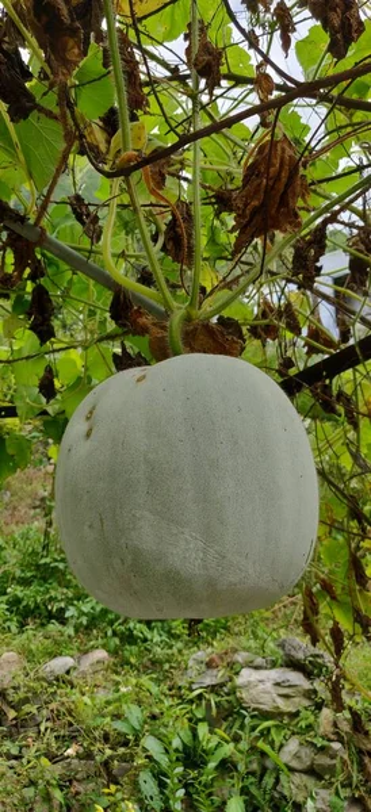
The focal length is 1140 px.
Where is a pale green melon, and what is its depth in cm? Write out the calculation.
Pixel: (186, 490)
Endpoints: (150, 617), (224, 357)
Apparent size = √((224 - 150)² + (617 - 357)²) = 270 px
Real size ≈ 25.5 cm
Depth = focal length · real size / apparent size = 1140 · 25.5 / 270 = 107.7 cm
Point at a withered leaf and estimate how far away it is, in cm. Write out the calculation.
Pixel: (268, 192)
Endpoints: (237, 253), (286, 137)
Apparent size = √((286 - 237)² + (253 - 137)²) = 126 px
Real size ≈ 14.1 cm
Depth = focal length · real size / apparent size = 1140 · 14.1 / 126 = 127.6 cm
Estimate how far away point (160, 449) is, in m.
1.063
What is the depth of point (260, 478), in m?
1.071
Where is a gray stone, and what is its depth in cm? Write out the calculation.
Pixel: (274, 690)
Endpoints: (237, 686), (312, 694)
Apparent size = √((312 - 237)² + (694 - 686)²) = 75 px
Real size ≈ 25.1 cm
Depth = focal length · real size / apparent size = 1140 · 25.1 / 75 = 381.5 cm
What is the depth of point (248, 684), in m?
3.886
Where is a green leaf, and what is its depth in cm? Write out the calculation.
Pixel: (41, 146)
Endpoints: (37, 113), (44, 187)
Apparent size = √((44 - 37)² + (187 - 113)²) = 74 px
Real size ≈ 9.2 cm
Depth = focal length · real size / apparent size = 1140 · 9.2 / 74 = 141.7 cm
